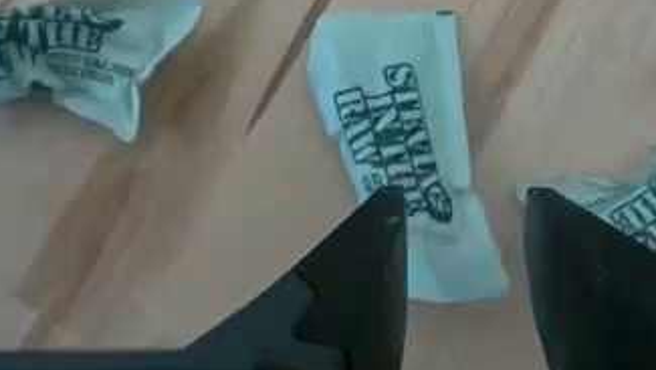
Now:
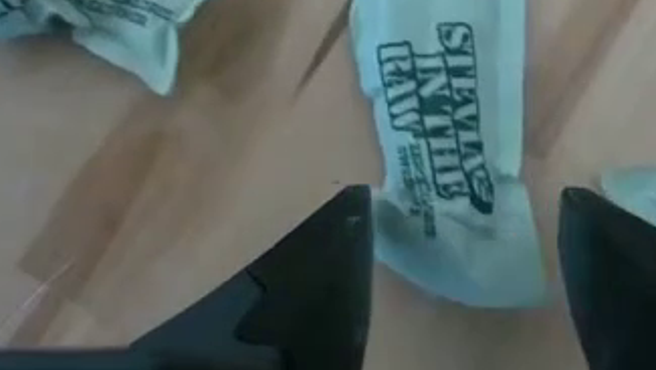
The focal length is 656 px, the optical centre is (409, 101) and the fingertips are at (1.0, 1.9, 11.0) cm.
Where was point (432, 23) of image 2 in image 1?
[379, 67]
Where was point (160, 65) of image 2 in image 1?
[126, 116]
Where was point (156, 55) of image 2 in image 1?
[123, 108]
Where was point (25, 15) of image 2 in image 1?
[10, 82]
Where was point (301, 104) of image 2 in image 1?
[253, 139]
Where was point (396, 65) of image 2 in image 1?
[351, 108]
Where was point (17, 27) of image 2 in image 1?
[4, 93]
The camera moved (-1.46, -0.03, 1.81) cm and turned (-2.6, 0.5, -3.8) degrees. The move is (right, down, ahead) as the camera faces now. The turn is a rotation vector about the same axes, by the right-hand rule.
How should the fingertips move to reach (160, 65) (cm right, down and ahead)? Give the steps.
Same point in image 1: (126, 116)
Lens distortion: small
With the camera's turn undone = (126, 116) rotated by (2.6, -0.5, 3.8) degrees = (120, 67)
Shift in x = 120 - 160 = -40 px
Pixels from centre = 120 - 409 = -289 px
Depth = (focal length × move right - pixels from centre × move ahead) / shift = (656 × (-1.46) - (-289) × 1.81) / (-40) = (-957.76 - (-523.09)) / (-40) = -434.67 / (-40) = 10.9 cm
Right of the camera = (x - centre x) × depth / focal length = (160 - 409) × 10.9 / 656 = -4.1 cm
Down from the camera = (y - centre y) × depth / focal length = (65 - 101) × 10.9 / 656 = -0.6 cm
Offset = (right, down, depth) - fingertips = (-4.1, -0.6, 10.9) - (1.0, 1.9, 11.0) = (-5.1, -2.5, -0.1) cm
Between the fingers? no
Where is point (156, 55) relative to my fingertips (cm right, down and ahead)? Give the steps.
Same point in image 1: (123, 108)
Lens distortion: small
With the camera's turn undone = (123, 108) rotated by (2.6, -0.5, 3.8) degrees = (117, 59)
Shift in x = 117 - 156 = -39 px
Pixels from centre = 117 - 409 = -292 px
Depth = (focal length × move right - pixels from centre × move ahead) / shift = (656 × (-1.46) - (-292) × 1.81) / (-39) = (-957.76 - (-528.52)) / (-39) = -429.24 / (-39) = 11.0 cm
Right of the camera = (x - centre x) × depth / focal length = (156 - 409) × 11.0 / 656 = -4.2 cm
Down from the camera = (y - centre y) × depth / focal length = (55 - 101) × 11.0 / 656 = -0.8 cm
Offset = (right, down, depth) - fingertips = (-4.2, -0.8, 11.0) - (1.0, 1.9, 11.0) = (-5.2, -2.7, 0.0) cm
Between the fingers? no
